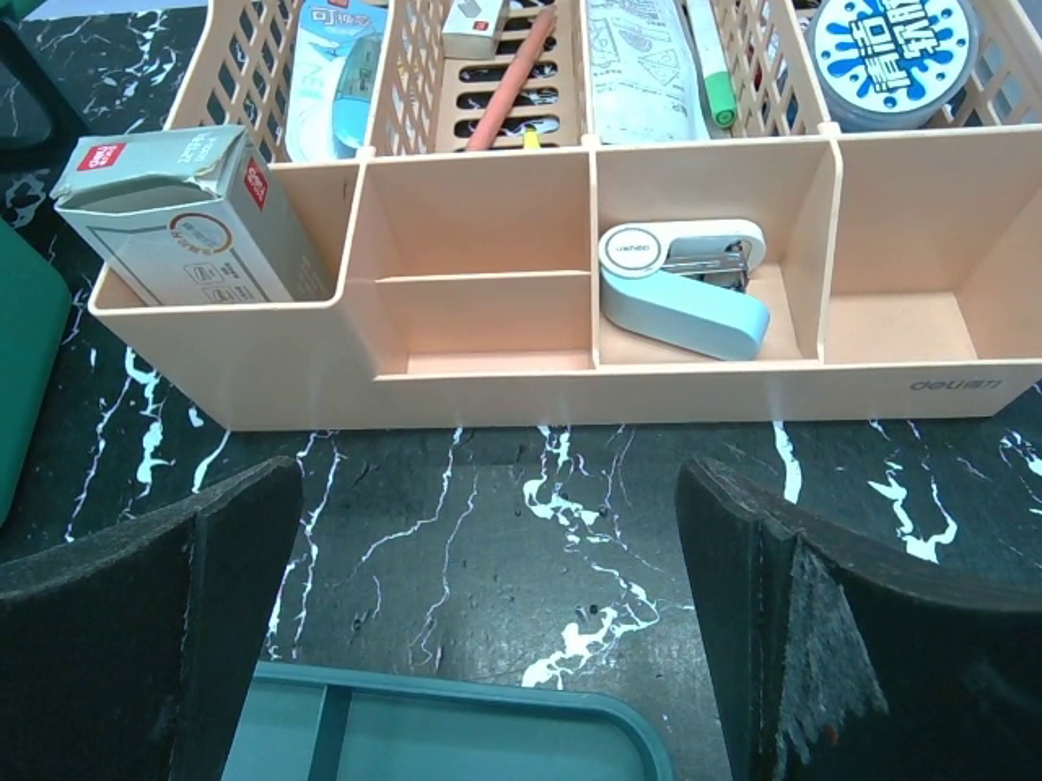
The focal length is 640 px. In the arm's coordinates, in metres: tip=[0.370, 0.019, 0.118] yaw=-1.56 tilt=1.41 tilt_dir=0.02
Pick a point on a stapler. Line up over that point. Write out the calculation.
Stapler: at (674, 277)
Spot straight below the gripper: (524, 581)
Gap right in the picture ≈ 0.061 m
Gap up in the picture ≈ 0.093 m
Picture right, in the arm's axes = (cos(yaw), sin(yaw)) = (cos(-1.56), sin(-1.56)) = (0.011, -1.000)
Picture up, in the arm's axes = (-sin(yaw), cos(yaw)) = (1.000, 0.011)
Move = gap right × picture right + gap up × picture up = 0.061 × (0.011, -1.000) + 0.093 × (1.000, 0.011) = (0.094, -0.060) m
Goal = tip + move = (0.370, 0.019) + (0.094, -0.060) = (0.464, -0.041) m
Distance to move = √(0.094² + (-0.060)²) = 0.112 m
Lined up to begin with (within 0.02 m)? 0.112 ≥ 0.02, so no
